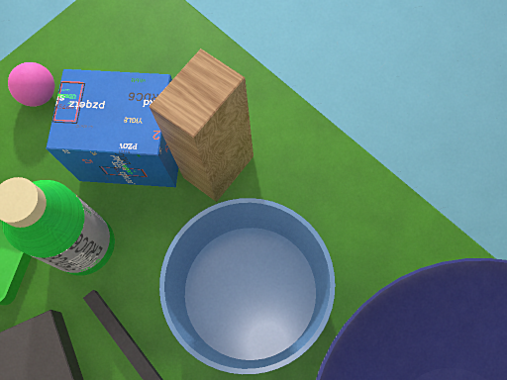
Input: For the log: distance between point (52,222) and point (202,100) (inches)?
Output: 5.1 in
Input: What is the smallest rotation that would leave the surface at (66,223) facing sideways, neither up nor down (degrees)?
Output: 29°
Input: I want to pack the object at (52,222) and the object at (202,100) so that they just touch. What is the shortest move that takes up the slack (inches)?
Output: 3.0 in
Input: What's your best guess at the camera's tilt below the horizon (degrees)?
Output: 71°
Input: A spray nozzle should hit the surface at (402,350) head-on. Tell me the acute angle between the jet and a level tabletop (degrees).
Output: 57°
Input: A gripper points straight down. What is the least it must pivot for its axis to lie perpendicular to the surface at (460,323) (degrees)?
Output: 37°
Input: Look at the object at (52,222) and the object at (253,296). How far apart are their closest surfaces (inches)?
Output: 2.3 in
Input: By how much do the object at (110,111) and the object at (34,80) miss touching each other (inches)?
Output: 1.4 in
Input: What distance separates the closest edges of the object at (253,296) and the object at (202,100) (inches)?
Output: 0.8 in
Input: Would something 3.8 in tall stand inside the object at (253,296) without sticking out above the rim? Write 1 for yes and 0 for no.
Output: 0
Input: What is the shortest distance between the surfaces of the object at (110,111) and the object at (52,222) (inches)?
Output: 1.2 in
